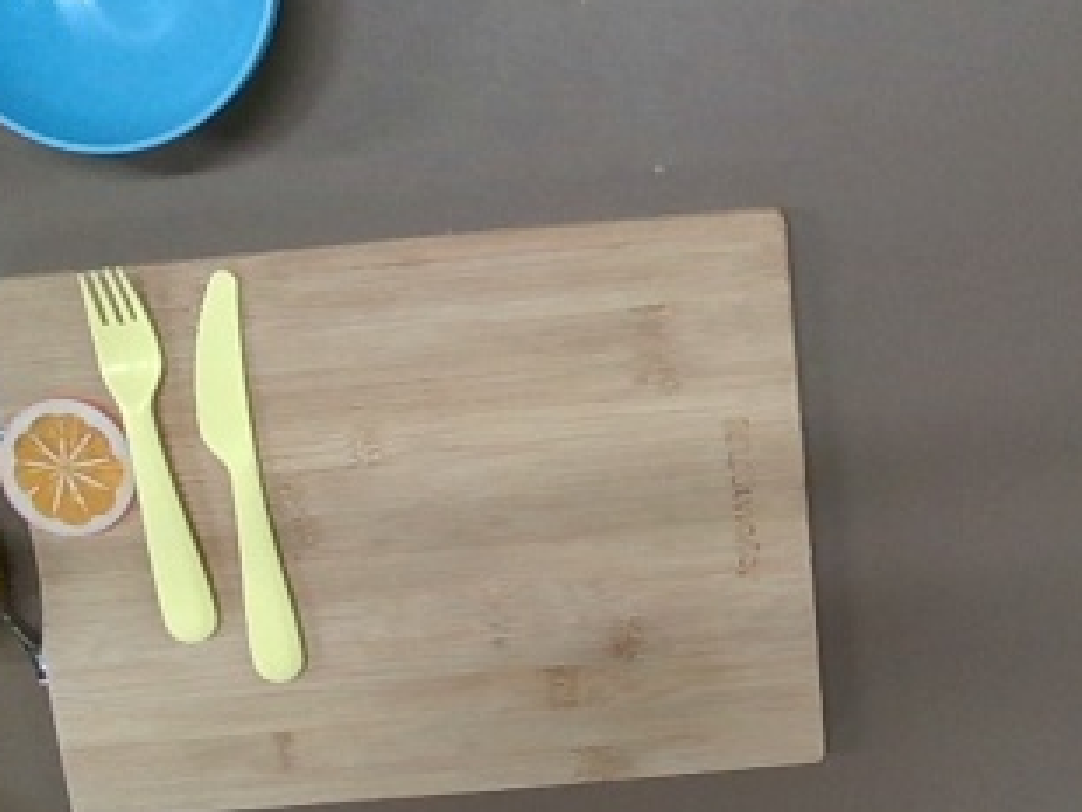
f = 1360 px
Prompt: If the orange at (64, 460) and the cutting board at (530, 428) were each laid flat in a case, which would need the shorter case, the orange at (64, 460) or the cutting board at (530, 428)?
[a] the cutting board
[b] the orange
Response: [b] the orange

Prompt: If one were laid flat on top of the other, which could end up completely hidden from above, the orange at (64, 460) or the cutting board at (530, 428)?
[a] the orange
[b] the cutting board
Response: [a] the orange

